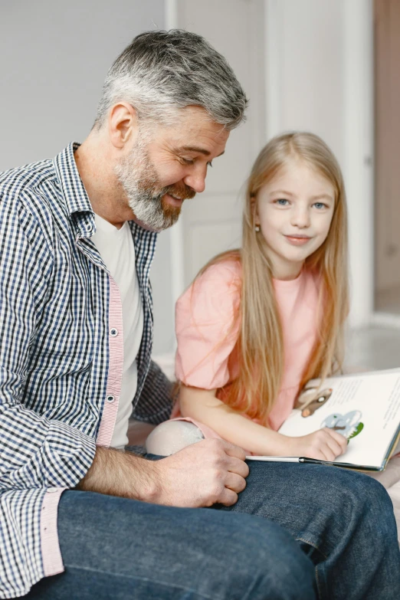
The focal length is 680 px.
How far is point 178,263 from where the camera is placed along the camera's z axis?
3754 millimetres

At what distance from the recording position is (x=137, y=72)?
1198mm

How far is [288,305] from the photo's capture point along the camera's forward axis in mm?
1589

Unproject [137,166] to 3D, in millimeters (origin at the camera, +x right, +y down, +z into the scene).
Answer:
(-113, -241, 1225)

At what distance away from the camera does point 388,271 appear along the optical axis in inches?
201

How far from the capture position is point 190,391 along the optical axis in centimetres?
143

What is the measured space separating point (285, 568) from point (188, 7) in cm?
347

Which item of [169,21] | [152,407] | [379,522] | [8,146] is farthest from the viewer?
[169,21]

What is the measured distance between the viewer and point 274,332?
1.50m

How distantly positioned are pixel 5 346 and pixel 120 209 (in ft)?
1.37

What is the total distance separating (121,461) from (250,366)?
50cm

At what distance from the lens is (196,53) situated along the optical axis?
1.18 m

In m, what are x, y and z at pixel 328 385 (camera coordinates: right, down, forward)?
(0.29, 0.19, 1.54)

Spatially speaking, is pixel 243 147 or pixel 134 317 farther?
pixel 243 147

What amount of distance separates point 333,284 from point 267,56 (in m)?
2.98

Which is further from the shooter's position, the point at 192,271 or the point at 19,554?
the point at 192,271

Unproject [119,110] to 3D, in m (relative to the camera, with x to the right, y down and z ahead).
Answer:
(-0.14, -0.34, 1.20)

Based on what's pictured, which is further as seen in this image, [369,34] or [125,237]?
[369,34]

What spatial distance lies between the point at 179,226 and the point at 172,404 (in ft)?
7.17

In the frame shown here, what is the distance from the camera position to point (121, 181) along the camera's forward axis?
4.09 feet

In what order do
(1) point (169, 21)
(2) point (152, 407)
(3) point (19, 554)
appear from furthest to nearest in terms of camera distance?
(1) point (169, 21) > (2) point (152, 407) > (3) point (19, 554)

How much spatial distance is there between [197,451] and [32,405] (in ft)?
0.94

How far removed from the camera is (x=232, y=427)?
138 centimetres
